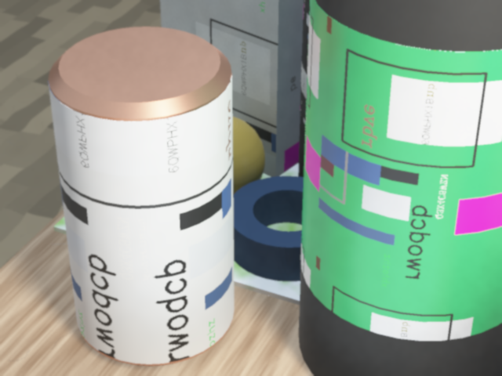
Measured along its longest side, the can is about 13.3 cm.
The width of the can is 6.4 cm.
